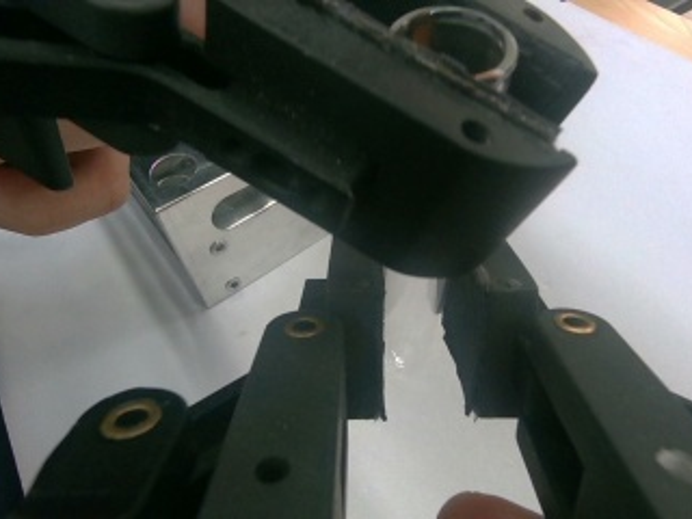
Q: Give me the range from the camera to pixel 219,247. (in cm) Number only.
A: 22.1
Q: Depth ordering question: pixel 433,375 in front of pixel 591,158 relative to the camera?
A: Yes.
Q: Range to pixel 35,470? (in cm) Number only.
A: 20.4
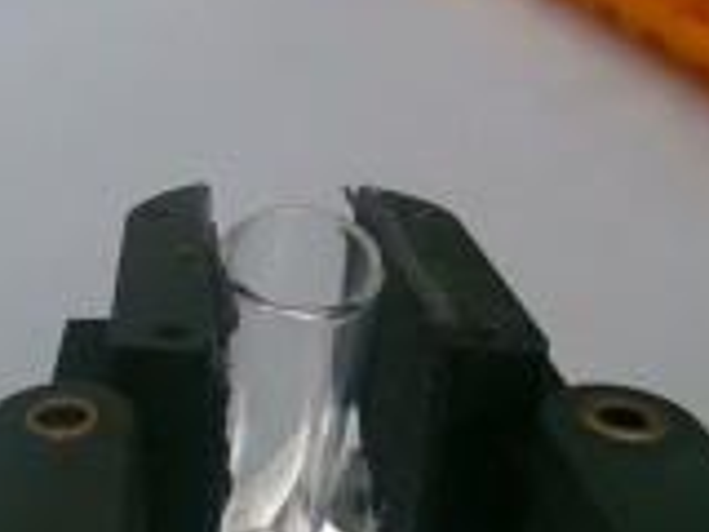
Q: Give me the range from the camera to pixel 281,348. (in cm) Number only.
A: 9.0
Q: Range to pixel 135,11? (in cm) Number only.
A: 34.0
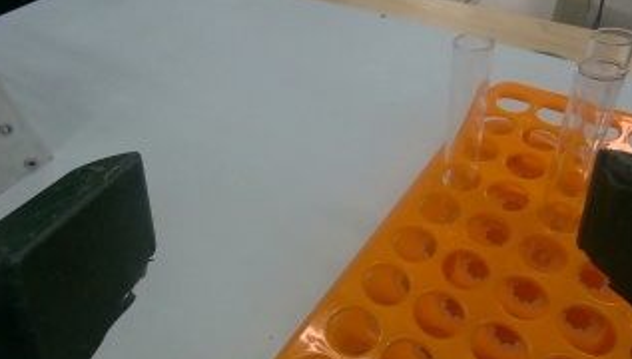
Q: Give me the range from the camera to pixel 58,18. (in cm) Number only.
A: 49.1
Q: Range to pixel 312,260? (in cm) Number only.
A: 23.6
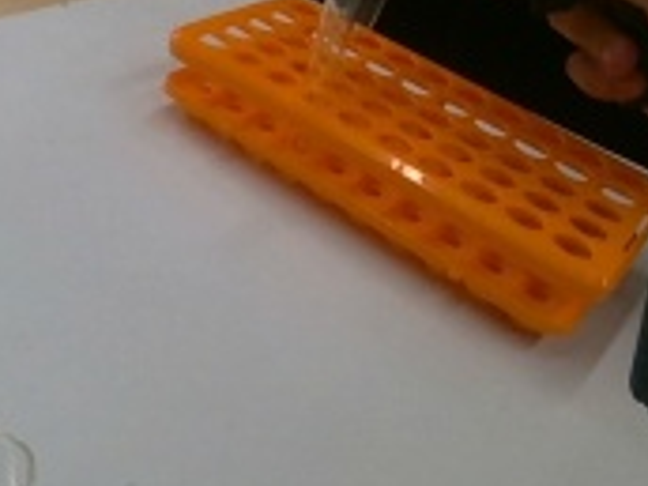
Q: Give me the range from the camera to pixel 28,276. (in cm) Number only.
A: 31.7
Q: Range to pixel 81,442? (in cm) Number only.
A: 26.6
